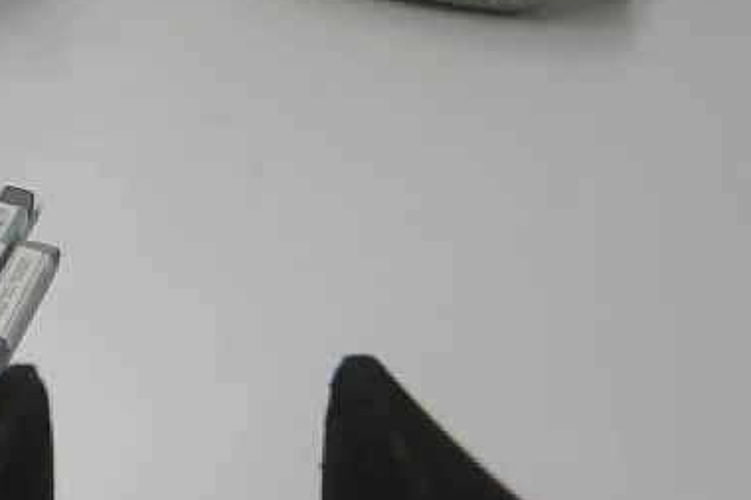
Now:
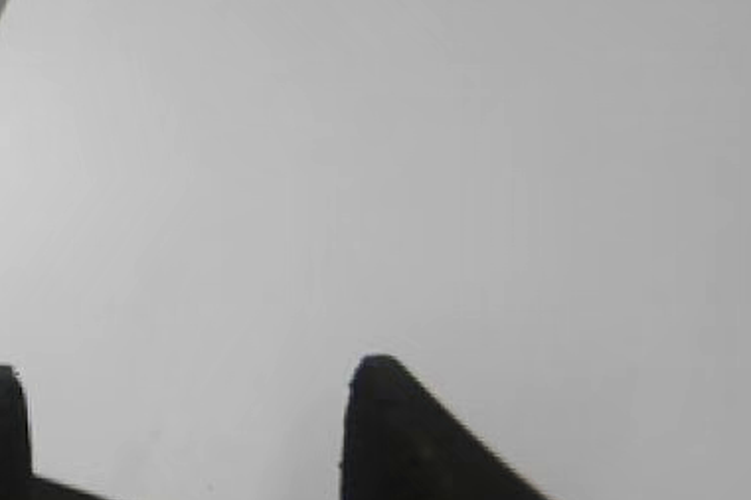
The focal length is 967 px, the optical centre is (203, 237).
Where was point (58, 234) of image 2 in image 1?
[90, 467]
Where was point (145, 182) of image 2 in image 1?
[166, 420]
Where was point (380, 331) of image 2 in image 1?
out of view
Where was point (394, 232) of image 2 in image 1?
hidden
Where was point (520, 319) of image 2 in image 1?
out of view
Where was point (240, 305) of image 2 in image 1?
out of view
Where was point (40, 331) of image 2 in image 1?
out of view
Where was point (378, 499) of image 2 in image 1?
on the gripper
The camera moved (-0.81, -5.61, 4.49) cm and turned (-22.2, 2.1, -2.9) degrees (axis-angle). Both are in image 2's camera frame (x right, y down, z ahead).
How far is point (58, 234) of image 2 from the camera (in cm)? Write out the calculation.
In image 1: (90, 467)
Lens distortion: small
Corrected for the turn = (90, 467) rotated by (22.2, -2.1, 2.9) degrees = (54, 80)
Shift in y = 80 − 234 = -154 px
Pixels from centre = 80 − 237 = -157 px
Depth = (focal length × move down − pixels from centre × move ahead) / shift = (967 × (-5.61) − (-157) × 4.49) / (-154) = (-5424.87 − (-704.93)) / (-154) = -4719.94 / (-154) = 30.6 cm
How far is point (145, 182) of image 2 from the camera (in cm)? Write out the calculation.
In image 1: (166, 420)
Lens distortion: small
Corrected for the turn = (166, 420) rotated by (22.2, -2.1, 2.9) degrees = (130, 38)
Shift in y = 38 − 182 = -144 px
Pixels from centre = 38 − 237 = -199 px
Depth = (focal length × move down − pixels from centre × move ahead) / shift = (967 × (-5.61) − (-199) × 4.49) / (-144) = (-5424.87 − (-893.51)) / (-144) = -4531.36 / (-144) = 31.5 cm
